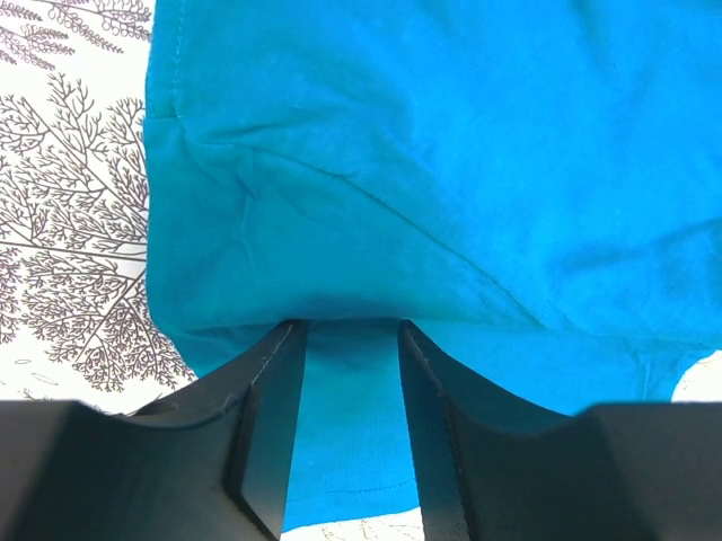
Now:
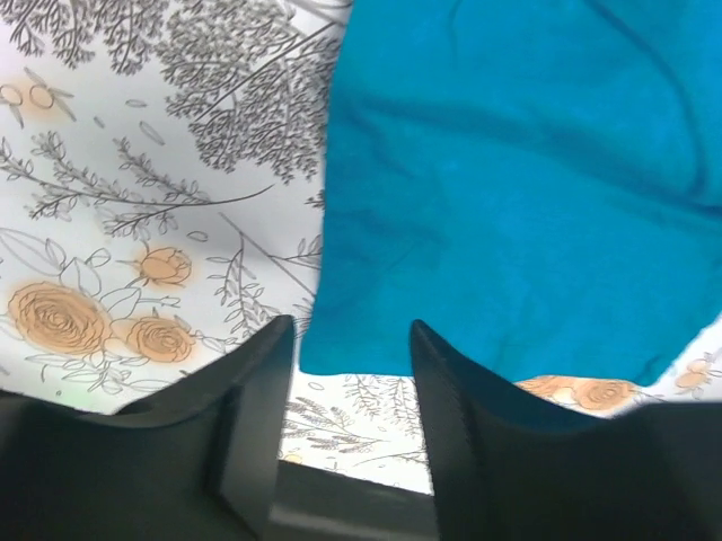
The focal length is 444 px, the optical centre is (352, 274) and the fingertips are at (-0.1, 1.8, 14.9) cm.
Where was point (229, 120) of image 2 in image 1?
[102, 353]
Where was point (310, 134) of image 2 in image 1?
[174, 347]
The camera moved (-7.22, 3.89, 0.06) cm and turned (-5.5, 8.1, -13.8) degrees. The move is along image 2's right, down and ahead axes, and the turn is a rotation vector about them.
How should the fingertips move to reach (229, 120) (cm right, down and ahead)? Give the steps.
Match in image 1: (102, 353)
Lens distortion: small
Corrected for the turn = (102, 353) rotated by (5.5, -8.1, 13.8) degrees = (6, 240)
Disparity in x = 6 - 229 = -223 px
Pixels from centre = 6 - 352 = -346 px
Depth = (focal length × move right - pixels from centre × move ahead) / disparity = (444 × (-7.22) - (-346) × 0.06) / (-223) = (-3205.68 - (-20.76)) / (-223) = -3184.92 / (-223) = 14.3 cm
Right of the camera = (x - centre x) × depth / focal length = (229 - 352) × 14.3 / 444 = -4.0 cm
Down from the camera = (y - centre y) × depth / focal length = (120 - 274) × 14.3 / 444 = -5.0 cm
Offset = (right, down, depth) - fingertips = (-4.0, -5.0, 14.3) - (-0.1, 1.8, 14.9) = (-3.9, -6.8, -0.6) cm
Between the fingers? no
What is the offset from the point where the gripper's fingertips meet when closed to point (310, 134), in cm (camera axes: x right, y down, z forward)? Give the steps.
Match in image 1: (174, 347)
Lens distortion: small
Corrected for the turn = (174, 347) rotated by (5.5, -8.1, 13.8) degrees = (90, 253)
Disparity in x = 90 - 310 = -220 px
Pixels from centre = 90 - 352 = -262 px
Depth = (focal length × move right - pixels from centre × move ahead) / disparity = (444 × (-7.22) - (-262) × 0.06) / (-220) = (-3205.68 - (-15.72)) / (-220) = -3189.96 / (-220) = 14.5 cm
Right of the camera = (x - centre x) × depth / focal length = (310 - 352) × 14.5 / 444 = -1.4 cm
Down from the camera = (y - centre y) × depth / focal length = (134 - 274) × 14.5 / 444 = -4.6 cm
Offset = (right, down, depth) - fingertips = (-1.4, -4.6, 14.5) - (-0.1, 1.8, 14.9) = (-1.3, -6.4, -0.4) cm
Between the fingers? no
